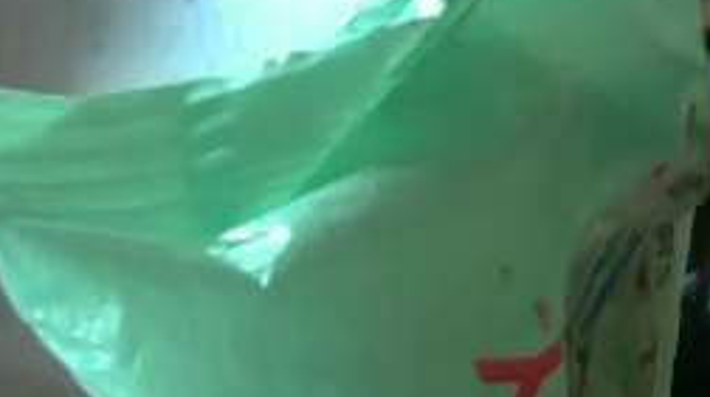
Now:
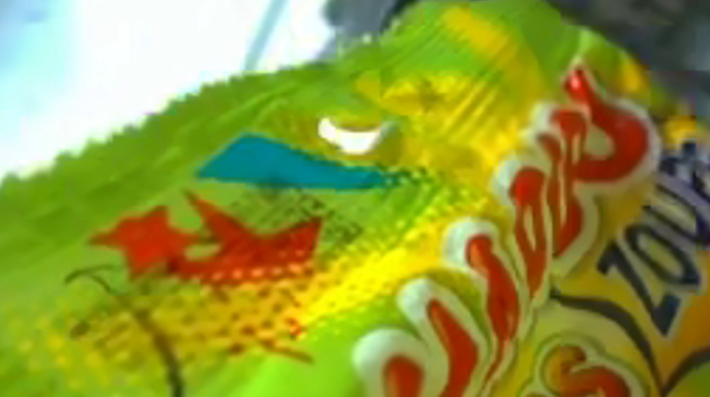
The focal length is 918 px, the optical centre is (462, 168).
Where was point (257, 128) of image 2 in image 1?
moved
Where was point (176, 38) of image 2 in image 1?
[322, 2]
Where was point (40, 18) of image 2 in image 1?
out of view
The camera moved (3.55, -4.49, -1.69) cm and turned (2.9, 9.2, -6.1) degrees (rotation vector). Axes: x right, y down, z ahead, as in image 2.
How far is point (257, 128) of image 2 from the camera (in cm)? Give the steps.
Same point in image 1: it moved, so can't triangulate
Estimated depth: about 10.6 cm
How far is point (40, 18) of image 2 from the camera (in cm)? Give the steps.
Same point in image 1: out of view, so can't triangulate
Estimated depth: about 279.2 cm
